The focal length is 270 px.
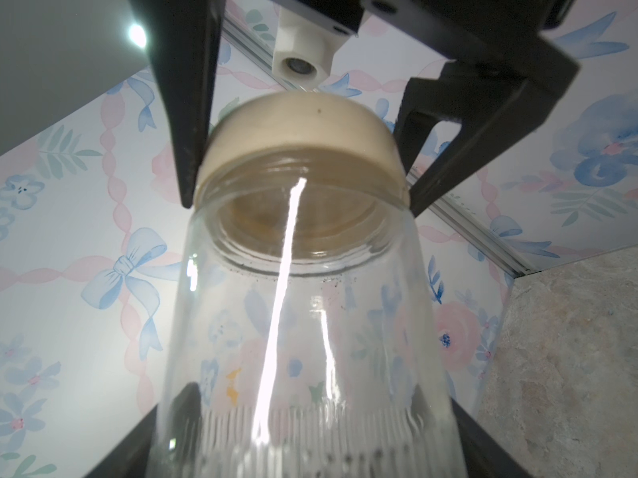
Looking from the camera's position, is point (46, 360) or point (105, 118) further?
point (105, 118)

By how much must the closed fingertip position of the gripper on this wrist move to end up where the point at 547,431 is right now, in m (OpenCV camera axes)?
(0.324, 0.202, 0.281)

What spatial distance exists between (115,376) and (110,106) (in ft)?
1.573

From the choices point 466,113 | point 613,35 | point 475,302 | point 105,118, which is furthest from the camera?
point 475,302

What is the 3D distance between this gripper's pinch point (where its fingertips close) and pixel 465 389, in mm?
574

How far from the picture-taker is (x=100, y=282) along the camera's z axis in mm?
434

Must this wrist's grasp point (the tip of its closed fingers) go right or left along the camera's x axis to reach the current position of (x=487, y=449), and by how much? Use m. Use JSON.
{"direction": "right", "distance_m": 0.042}

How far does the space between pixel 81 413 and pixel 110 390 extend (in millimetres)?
39

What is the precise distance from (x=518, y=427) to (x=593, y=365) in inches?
5.38

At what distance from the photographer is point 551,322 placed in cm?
47.6

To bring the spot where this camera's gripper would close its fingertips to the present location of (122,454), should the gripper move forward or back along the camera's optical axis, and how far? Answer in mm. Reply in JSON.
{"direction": "back", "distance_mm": 36}

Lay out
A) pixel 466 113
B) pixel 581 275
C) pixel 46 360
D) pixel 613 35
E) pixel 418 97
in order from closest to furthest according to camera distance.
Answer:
pixel 466 113 → pixel 418 97 → pixel 613 35 → pixel 46 360 → pixel 581 275

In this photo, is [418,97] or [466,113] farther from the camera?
[418,97]

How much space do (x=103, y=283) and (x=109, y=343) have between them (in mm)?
93

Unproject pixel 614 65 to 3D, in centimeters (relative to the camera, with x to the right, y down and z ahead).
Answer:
(39.0, -21.6, 36.1)

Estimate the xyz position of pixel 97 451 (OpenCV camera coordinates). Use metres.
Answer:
(-0.305, 0.274, 0.359)

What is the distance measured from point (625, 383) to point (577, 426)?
0.078m

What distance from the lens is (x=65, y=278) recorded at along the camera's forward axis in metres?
0.423

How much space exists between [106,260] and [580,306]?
2.626ft

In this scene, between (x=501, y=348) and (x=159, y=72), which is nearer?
(x=159, y=72)

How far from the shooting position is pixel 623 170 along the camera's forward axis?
0.431 m

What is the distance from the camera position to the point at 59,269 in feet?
1.394

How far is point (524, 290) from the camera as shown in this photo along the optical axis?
0.573 m

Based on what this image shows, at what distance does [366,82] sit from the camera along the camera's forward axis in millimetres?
568

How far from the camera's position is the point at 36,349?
383 millimetres

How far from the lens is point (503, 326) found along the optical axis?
0.563m

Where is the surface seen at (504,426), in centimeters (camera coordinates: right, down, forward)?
(30.1, 28.5, 43.1)
